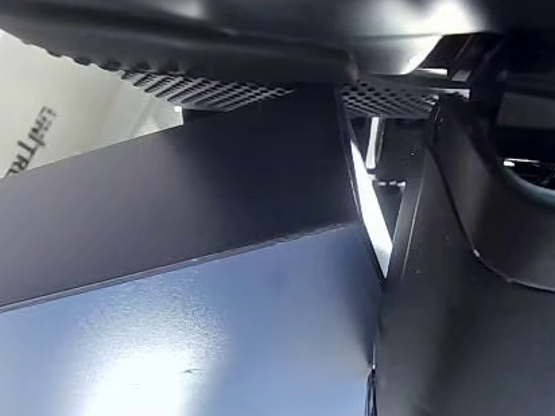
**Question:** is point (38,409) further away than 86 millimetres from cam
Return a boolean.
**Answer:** True

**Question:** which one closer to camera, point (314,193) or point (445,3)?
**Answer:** point (445,3)

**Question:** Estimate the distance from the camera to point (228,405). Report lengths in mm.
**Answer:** 108

